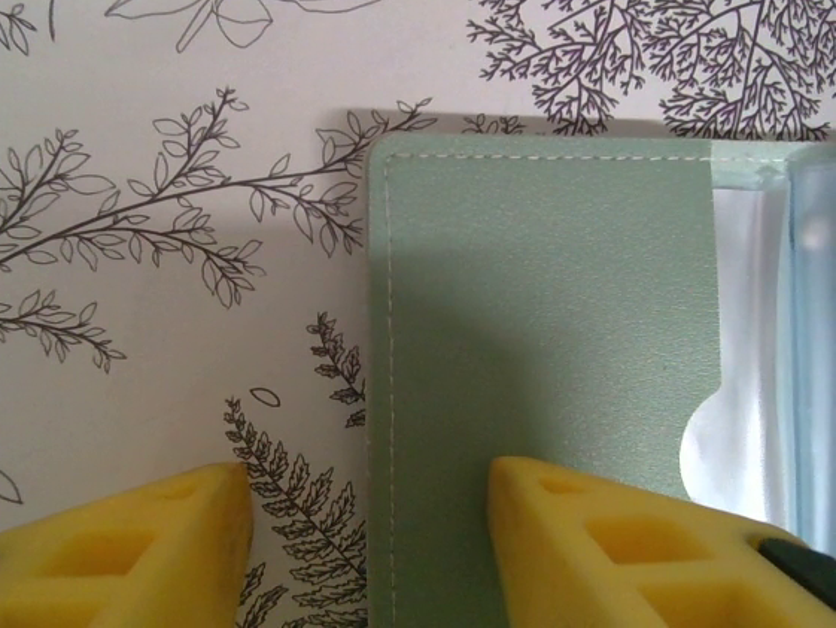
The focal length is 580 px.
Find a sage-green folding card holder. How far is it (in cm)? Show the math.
Location: (546, 318)
Endpoints: (373, 381), (719, 381)
Span in pixels = 719 - 373 = 346 px
True span: about 6.1 cm
Distance = focal length * true span / span in pixels = 580 * 6.1 / 346 = 10.2 cm
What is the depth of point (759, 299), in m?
0.104
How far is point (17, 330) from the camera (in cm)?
9.1
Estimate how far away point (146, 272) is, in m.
0.093
